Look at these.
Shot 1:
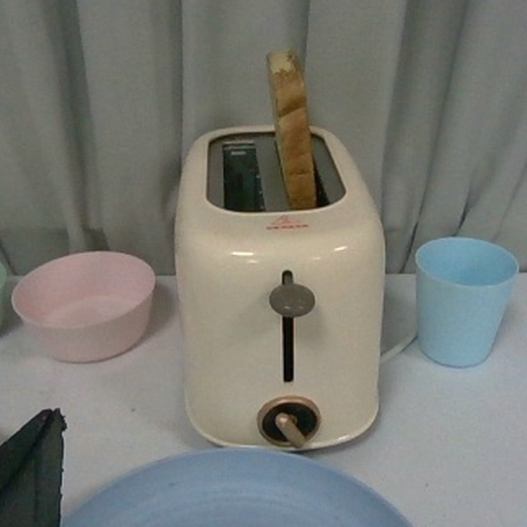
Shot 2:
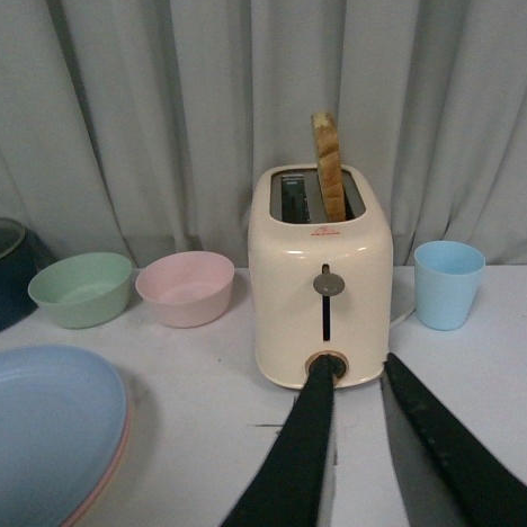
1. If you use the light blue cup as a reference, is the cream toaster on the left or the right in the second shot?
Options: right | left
left
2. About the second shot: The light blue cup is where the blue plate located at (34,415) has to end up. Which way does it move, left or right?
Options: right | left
right
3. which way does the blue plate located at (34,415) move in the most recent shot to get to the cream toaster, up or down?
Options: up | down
up
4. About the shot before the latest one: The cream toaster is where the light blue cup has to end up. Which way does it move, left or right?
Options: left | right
left
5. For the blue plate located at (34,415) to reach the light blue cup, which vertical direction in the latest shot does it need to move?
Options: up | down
up
